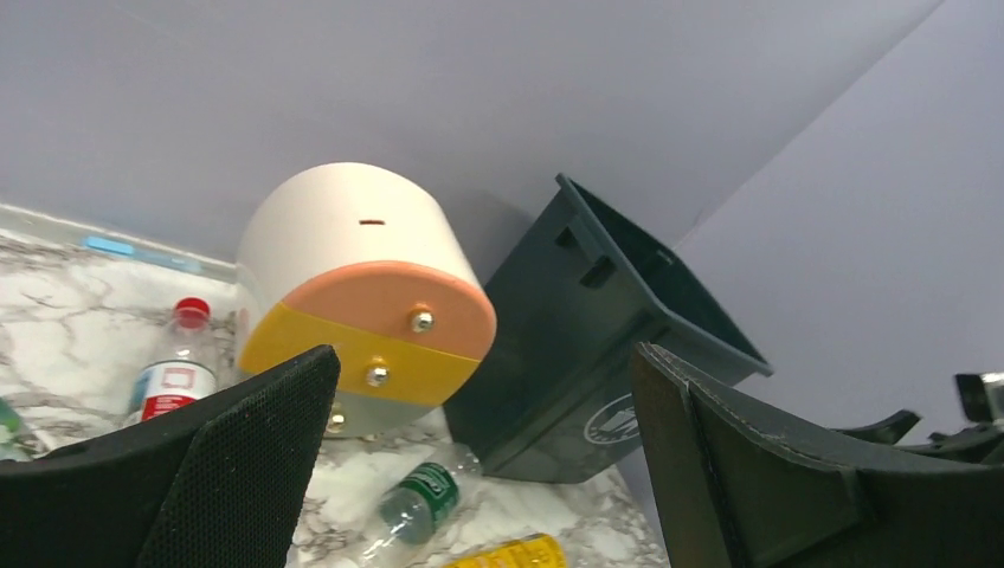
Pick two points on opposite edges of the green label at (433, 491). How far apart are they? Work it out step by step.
Physical size ≈ 5.9 cm
Opposite edges: (414, 468), (450, 512)
Size in pixels = √((450 − 414)² + (512 − 468)²) = 57 px
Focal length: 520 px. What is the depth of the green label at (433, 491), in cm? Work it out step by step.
Distance = focal length × physical size / size in pixels = 520 × 5.9 / 57 = 53.8 cm
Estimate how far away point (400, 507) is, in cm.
49.5
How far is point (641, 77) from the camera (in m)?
0.68
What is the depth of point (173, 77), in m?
0.48
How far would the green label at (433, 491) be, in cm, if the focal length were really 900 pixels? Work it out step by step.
Distance = focal length × physical size / size in pixels = 900 × 5.9 / 57 = 93.2 cm
